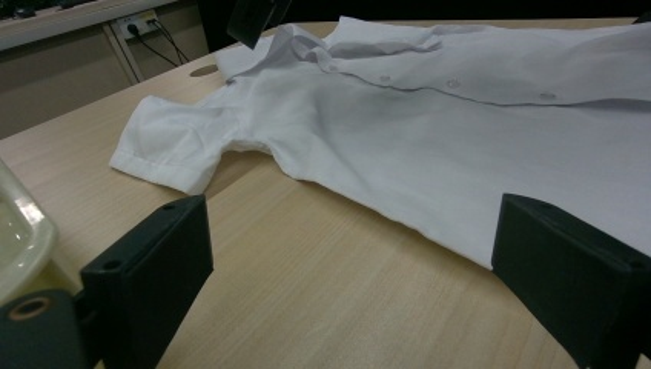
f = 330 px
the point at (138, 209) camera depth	22.9 centimeters
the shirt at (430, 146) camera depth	23.0 centimeters
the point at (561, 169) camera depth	18.9 centimeters
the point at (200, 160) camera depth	23.6 centimeters
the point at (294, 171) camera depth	23.1 centimeters
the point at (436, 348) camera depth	12.4 centimeters
